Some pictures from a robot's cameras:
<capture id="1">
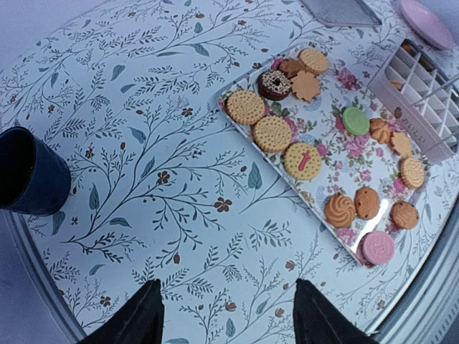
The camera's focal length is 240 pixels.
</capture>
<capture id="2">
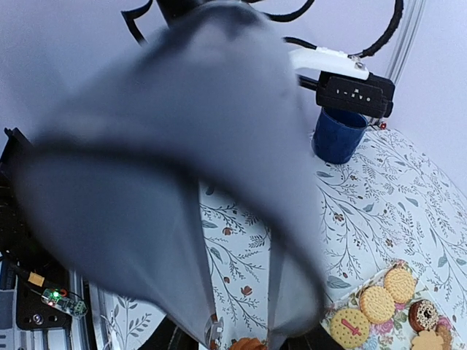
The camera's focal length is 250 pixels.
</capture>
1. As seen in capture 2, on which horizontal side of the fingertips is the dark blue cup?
right
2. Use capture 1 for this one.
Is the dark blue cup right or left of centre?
left
